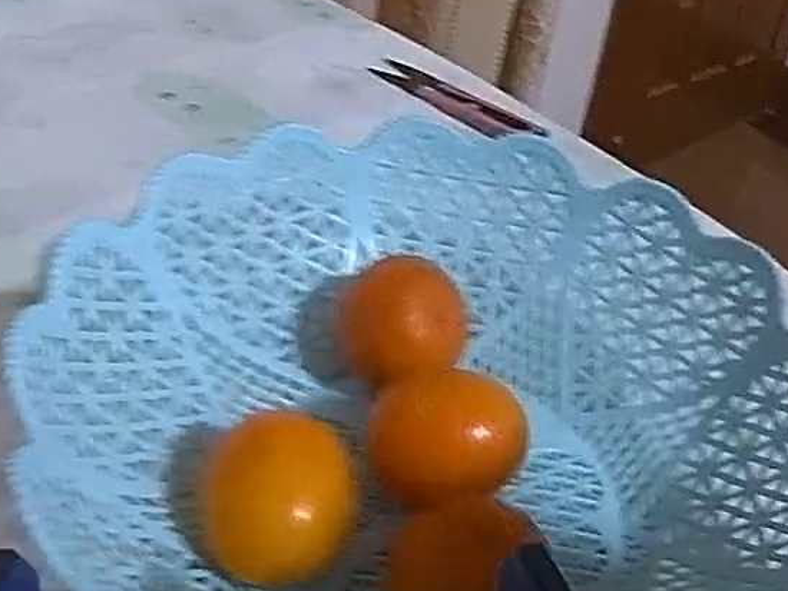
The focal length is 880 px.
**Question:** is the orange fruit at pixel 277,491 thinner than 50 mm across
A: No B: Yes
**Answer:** B

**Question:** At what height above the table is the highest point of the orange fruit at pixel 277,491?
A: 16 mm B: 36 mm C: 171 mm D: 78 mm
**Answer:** B

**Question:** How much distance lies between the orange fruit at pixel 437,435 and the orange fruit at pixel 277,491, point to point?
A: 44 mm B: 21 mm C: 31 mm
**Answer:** A

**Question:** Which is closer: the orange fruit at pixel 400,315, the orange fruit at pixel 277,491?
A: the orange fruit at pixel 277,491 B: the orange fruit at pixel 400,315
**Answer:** A

